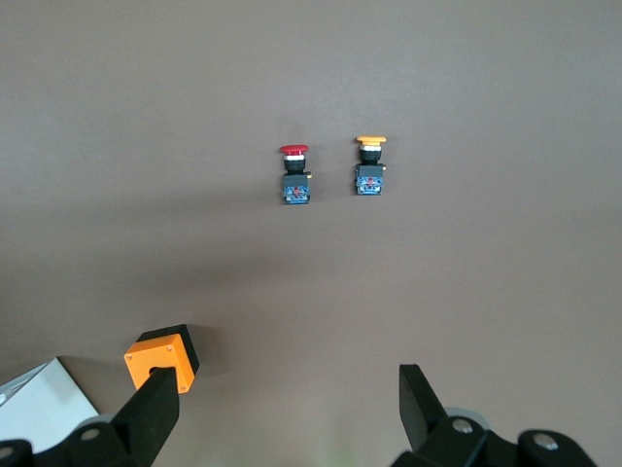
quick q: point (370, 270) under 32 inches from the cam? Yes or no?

Yes

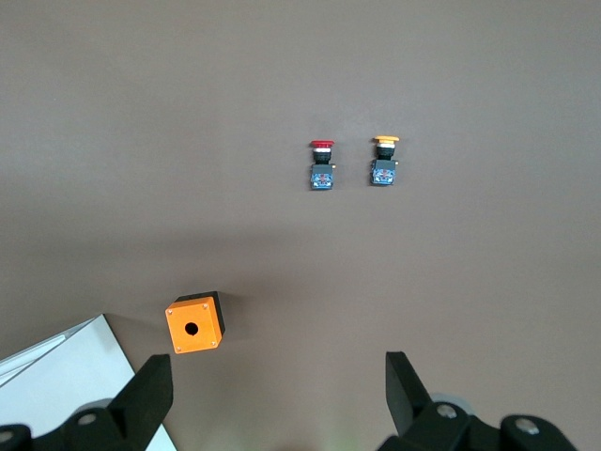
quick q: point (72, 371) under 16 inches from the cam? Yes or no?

No

